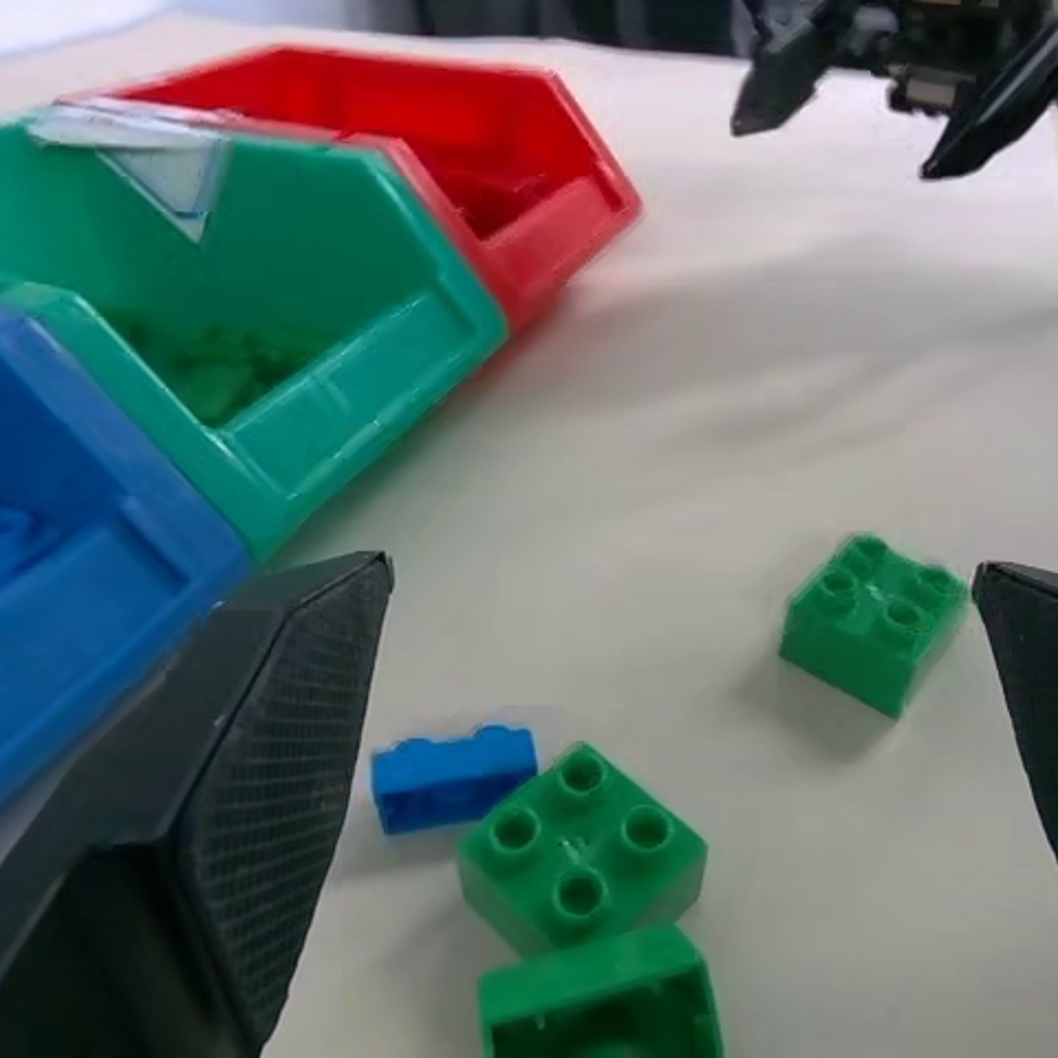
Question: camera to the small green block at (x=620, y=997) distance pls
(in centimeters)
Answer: Approximately 12.4 centimeters.

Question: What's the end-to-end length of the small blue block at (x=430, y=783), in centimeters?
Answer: It's 3.1 centimeters long.

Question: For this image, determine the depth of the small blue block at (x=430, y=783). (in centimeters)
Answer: The camera is 16.7 centimeters from the small blue block at (x=430, y=783).

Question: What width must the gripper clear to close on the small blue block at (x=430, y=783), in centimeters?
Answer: Roughly 1.7 centimeters.

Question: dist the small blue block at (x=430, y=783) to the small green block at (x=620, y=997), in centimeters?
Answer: Estimated: 5.9 centimeters.

